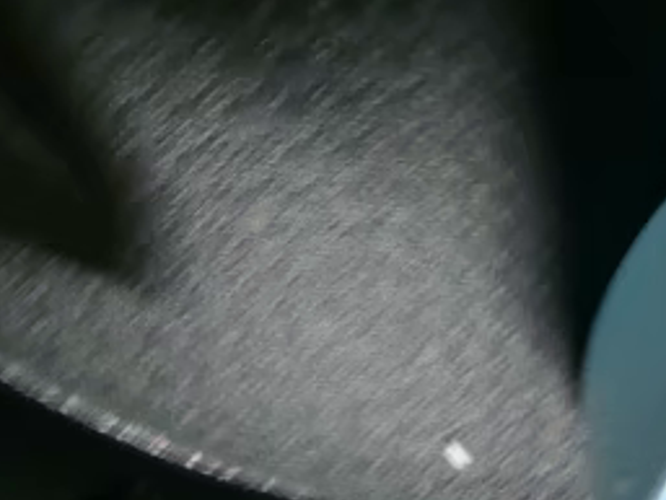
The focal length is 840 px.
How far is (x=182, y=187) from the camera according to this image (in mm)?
114

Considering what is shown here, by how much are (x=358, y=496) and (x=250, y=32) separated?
0.257ft

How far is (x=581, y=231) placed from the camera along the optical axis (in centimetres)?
12.1

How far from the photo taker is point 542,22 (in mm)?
106

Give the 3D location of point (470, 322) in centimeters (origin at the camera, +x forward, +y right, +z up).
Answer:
(12.7, 2.1, -1.1)

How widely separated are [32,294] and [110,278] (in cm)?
1.0

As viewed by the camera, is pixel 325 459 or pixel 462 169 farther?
pixel 325 459

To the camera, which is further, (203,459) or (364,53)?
(203,459)

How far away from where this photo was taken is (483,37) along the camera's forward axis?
0.106 m

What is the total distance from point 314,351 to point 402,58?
1.81 inches

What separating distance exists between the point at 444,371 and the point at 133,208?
2.04 inches

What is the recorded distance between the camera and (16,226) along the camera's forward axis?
11.6 cm

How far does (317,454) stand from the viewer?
5.41 inches

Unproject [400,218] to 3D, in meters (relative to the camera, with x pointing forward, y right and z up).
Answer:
(0.118, 0.010, 0.004)

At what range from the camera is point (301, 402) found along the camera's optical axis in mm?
132

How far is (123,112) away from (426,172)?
0.039 metres

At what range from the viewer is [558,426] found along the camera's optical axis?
13.9cm

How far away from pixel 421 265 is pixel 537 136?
0.025 metres

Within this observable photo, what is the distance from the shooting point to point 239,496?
139 mm

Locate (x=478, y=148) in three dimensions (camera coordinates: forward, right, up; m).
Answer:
(0.114, 0.020, 0.014)

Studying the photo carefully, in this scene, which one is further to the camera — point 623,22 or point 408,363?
point 408,363
